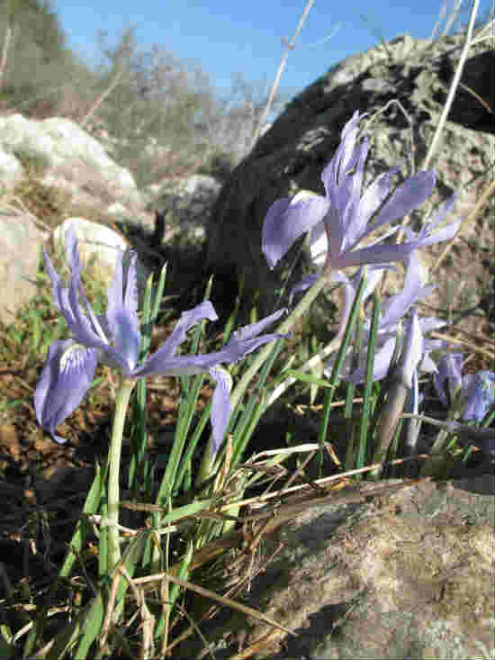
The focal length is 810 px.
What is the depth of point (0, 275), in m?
0.646
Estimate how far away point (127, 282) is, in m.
0.278
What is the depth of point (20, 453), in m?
0.511
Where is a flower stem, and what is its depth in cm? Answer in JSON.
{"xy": [114, 470], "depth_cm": 27.3}
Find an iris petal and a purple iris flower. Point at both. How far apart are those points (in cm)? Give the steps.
Iris petal: pixel (63, 383), depth ≈ 24.3 cm
Purple iris flower: pixel (126, 346), depth ≈ 26.5 cm
Gap in the image plane ≈ 1.9 cm
Depth gap = 26.5 − 24.3 = 2.2 cm
Distance = √(gap in the image plane² + depth gap²) = √(1.9² + 2.2²) = 2.9 cm
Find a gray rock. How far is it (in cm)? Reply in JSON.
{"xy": [98, 248], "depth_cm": 81.2}
